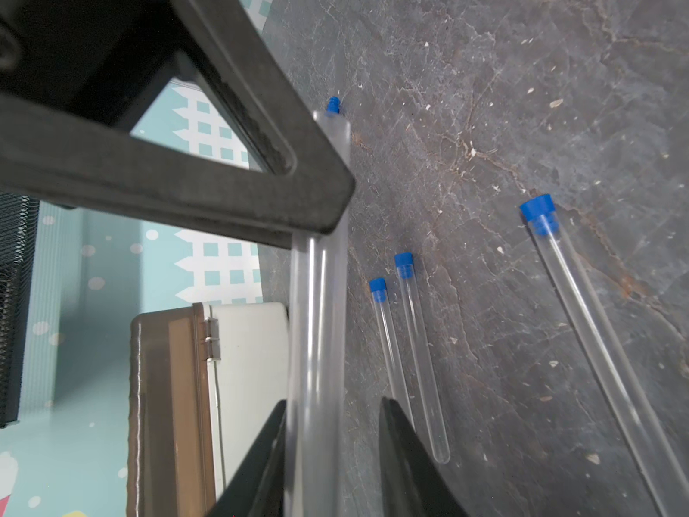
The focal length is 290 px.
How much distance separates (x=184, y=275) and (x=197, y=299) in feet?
0.176

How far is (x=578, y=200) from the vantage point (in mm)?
168

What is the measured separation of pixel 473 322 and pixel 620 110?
0.142 meters

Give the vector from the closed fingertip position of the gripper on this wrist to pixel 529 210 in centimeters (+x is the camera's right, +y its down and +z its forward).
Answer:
(11.4, -7.5, 8.1)

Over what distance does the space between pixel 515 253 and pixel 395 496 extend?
0.167 m

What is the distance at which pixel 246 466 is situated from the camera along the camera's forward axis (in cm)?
6.7

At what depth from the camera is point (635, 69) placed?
0.147 m

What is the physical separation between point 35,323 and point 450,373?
600mm

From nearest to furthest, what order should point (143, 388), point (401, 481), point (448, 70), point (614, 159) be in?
point (401, 481) → point (614, 159) → point (448, 70) → point (143, 388)

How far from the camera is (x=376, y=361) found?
0.308 m

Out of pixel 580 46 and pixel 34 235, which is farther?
pixel 34 235

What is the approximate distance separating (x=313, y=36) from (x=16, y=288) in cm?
48.1

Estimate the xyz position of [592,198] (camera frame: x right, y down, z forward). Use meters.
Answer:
(0.137, -0.031, 0.162)

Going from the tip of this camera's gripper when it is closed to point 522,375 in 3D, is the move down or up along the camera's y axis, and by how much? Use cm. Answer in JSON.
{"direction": "down", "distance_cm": 2.3}

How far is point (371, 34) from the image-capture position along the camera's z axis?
0.314 meters

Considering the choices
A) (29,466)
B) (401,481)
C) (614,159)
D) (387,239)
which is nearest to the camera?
(401,481)

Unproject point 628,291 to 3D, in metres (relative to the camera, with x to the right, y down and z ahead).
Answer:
(0.144, 0.016, 0.151)

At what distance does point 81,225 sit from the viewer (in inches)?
20.05

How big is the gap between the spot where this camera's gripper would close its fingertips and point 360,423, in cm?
26.6

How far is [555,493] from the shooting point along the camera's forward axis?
17.8cm

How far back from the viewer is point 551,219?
171 mm

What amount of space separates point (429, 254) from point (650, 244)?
13.1 cm

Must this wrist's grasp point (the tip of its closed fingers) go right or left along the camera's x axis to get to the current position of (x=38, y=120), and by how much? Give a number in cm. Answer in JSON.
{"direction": "left", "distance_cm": 4.6}

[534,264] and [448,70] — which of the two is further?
[448,70]

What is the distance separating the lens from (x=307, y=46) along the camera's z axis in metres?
0.436

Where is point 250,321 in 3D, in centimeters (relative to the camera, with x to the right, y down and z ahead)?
(-14.4, 8.9, 43.9)

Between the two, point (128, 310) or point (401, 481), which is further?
point (128, 310)
